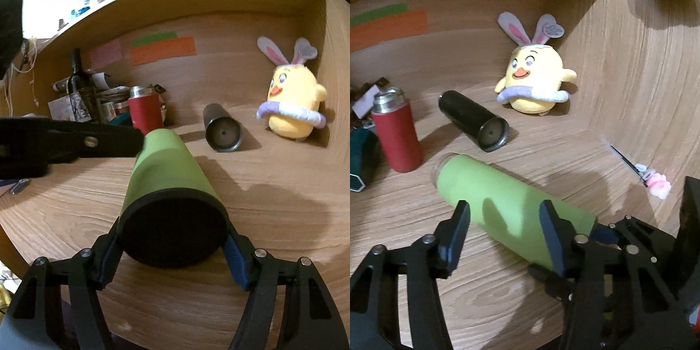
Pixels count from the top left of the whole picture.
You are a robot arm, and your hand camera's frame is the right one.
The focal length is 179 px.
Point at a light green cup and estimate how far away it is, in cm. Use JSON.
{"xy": [502, 201], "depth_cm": 15.3}
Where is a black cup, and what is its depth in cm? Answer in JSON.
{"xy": [473, 120], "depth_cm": 28.4}
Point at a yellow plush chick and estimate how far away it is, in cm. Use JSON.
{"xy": [534, 78], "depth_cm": 35.7}
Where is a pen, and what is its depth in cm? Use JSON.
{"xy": [637, 172], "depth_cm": 27.5}
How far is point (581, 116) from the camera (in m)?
0.41
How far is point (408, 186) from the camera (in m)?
0.24
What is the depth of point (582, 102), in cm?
39.6
